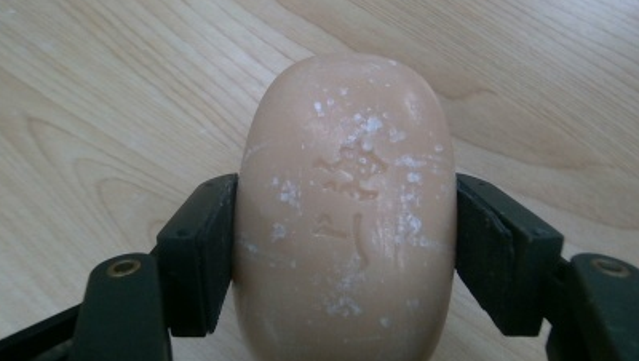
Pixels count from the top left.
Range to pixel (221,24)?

15.7 centimetres

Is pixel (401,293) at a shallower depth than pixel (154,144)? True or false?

true

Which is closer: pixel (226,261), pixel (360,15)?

pixel (226,261)

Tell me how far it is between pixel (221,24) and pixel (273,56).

3.0 centimetres

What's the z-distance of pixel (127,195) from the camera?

14.2 centimetres

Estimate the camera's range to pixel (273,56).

15.2 centimetres

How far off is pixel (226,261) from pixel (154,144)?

9.0 centimetres

